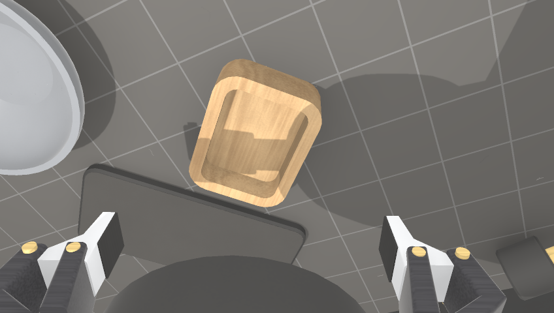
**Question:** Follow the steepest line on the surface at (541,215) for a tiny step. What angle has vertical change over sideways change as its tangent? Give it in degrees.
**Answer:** 0

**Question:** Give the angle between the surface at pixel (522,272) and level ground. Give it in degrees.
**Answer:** 65

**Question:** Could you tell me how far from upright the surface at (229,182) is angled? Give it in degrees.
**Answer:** 0

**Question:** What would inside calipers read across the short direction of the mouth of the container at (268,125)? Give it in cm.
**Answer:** 4.6

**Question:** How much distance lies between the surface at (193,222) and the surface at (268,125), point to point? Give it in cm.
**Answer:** 9.6

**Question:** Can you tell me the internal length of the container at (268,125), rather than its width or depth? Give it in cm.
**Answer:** 6.4

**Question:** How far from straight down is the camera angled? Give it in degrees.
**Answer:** 35

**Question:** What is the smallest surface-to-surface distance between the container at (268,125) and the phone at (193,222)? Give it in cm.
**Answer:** 2.4

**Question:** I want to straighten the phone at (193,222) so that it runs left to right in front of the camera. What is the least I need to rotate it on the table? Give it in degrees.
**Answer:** 20

